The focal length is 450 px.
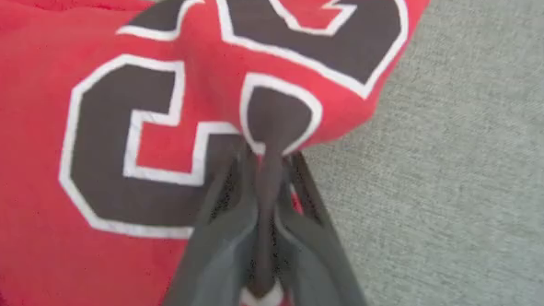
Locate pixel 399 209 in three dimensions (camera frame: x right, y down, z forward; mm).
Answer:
(44, 19, 160)

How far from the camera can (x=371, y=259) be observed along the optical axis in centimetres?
15.6

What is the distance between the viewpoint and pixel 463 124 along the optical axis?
0.168 meters

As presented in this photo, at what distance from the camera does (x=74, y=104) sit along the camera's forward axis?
12.8cm

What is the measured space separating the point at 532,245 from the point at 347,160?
0.065 m

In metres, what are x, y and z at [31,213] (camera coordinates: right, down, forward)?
(-0.068, 0.017, 0.127)

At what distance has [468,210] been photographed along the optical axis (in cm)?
16.0

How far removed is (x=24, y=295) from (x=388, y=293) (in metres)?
0.111

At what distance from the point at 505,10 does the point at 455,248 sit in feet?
0.320

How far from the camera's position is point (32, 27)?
15.1 cm

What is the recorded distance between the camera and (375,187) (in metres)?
0.162

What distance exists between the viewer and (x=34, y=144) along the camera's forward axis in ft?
0.425

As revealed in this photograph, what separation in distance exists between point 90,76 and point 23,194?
0.127 feet

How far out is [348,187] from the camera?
0.534ft

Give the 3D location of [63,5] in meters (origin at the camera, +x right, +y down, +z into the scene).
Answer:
(-0.081, -0.057, 0.168)

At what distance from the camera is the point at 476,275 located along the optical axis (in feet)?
0.506

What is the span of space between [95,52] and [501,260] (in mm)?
146

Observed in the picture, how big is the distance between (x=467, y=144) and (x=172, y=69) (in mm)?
107
